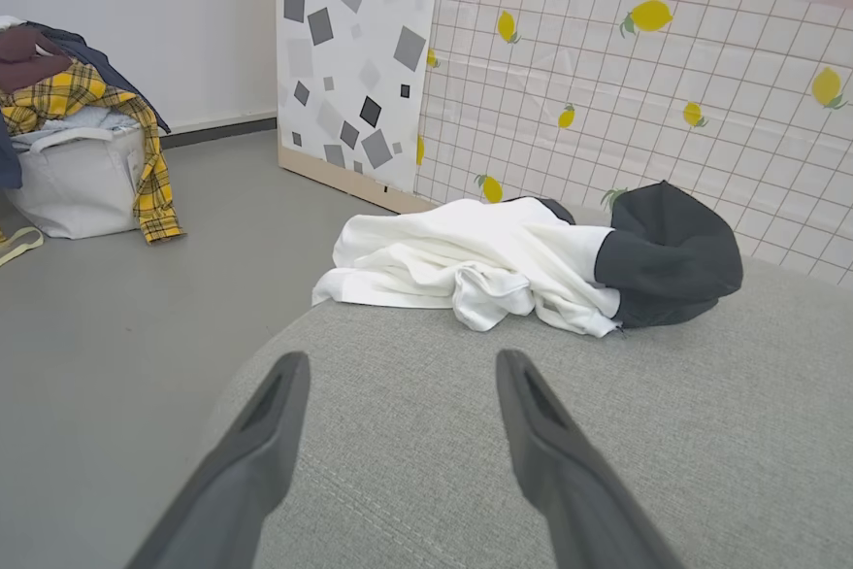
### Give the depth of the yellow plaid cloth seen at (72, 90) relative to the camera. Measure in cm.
98.5cm

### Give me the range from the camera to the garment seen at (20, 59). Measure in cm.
95.9cm

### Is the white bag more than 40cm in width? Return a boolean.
false

